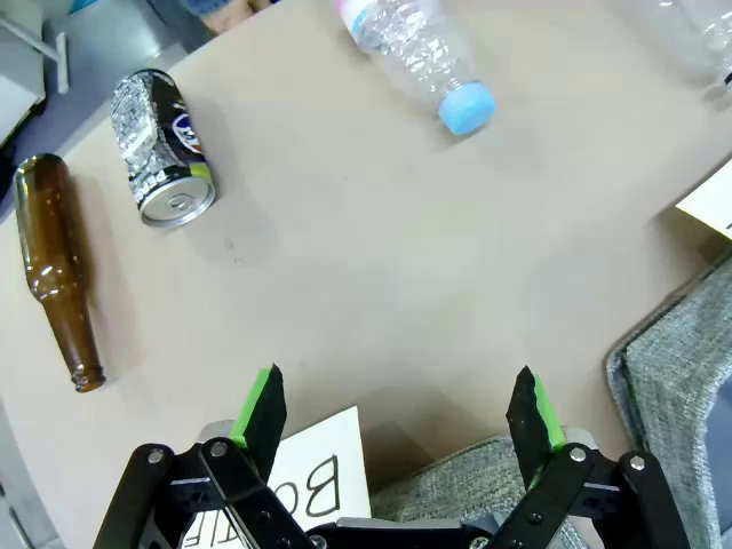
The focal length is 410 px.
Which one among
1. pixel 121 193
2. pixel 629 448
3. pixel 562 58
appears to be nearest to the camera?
pixel 629 448

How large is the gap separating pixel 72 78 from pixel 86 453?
71.21 inches

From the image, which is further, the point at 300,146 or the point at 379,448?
the point at 300,146

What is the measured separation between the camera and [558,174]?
23.4 cm

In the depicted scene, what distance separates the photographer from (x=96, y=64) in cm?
131.2

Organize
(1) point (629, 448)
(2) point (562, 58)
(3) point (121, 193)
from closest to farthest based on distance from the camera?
(1) point (629, 448)
(2) point (562, 58)
(3) point (121, 193)

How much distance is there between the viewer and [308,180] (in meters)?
0.258

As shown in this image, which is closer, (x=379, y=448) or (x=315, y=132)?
(x=379, y=448)

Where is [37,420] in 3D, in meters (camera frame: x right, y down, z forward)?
(-0.305, 0.130, 0.282)

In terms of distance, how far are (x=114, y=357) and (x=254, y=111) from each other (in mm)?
209

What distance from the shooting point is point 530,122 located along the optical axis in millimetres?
240

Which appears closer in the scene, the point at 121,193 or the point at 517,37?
the point at 517,37

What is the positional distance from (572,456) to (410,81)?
21.7cm

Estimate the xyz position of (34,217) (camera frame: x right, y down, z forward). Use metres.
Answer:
(-0.251, -0.048, 0.241)

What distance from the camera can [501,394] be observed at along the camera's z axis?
22.8 cm

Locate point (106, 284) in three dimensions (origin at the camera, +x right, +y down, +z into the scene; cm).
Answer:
(-20.0, 0.3, 27.7)

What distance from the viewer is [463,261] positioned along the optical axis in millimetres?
239

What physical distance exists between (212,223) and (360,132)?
11.6cm

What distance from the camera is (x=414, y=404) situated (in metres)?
0.236

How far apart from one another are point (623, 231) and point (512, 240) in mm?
76

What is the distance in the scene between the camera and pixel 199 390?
0.257 m

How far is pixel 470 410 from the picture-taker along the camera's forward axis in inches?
9.07

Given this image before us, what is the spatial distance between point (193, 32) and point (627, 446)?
1.615m
